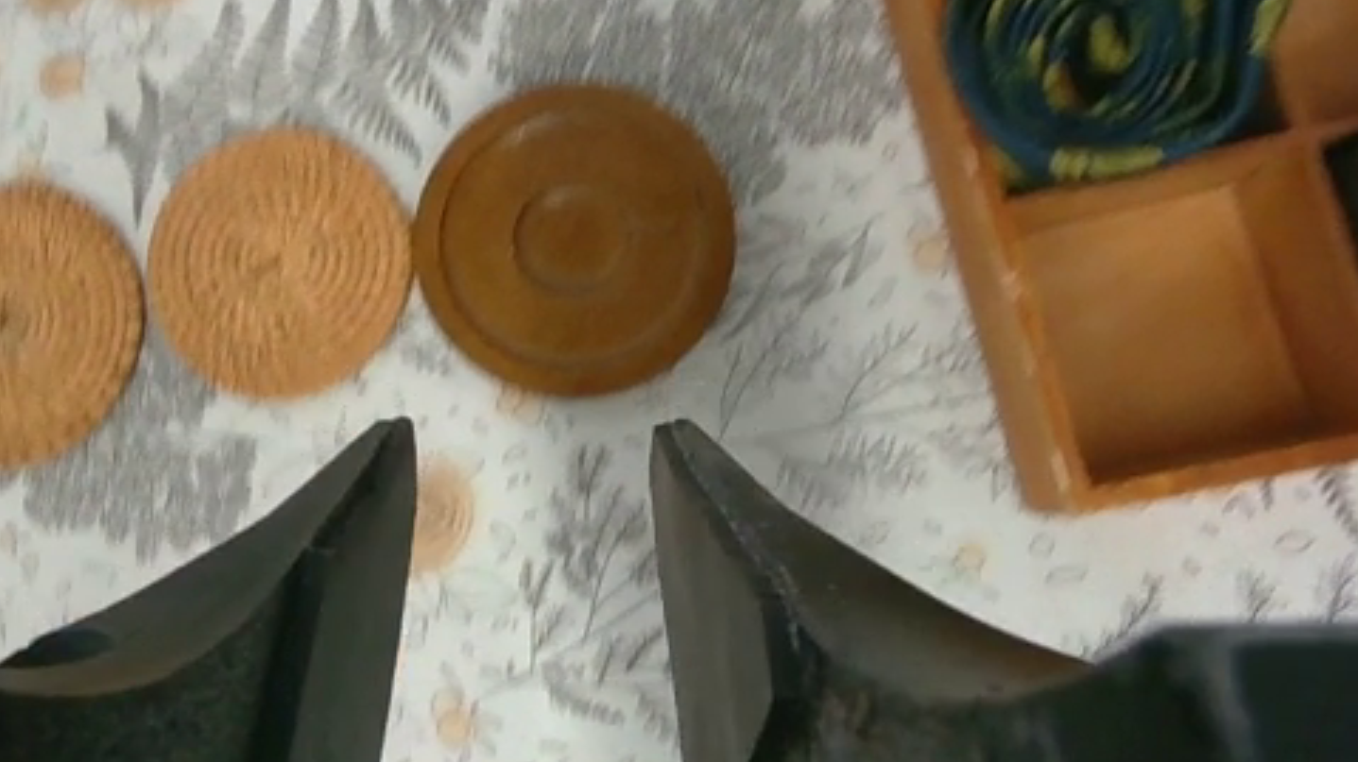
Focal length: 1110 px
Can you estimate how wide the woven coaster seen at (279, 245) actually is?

3.8 inches.

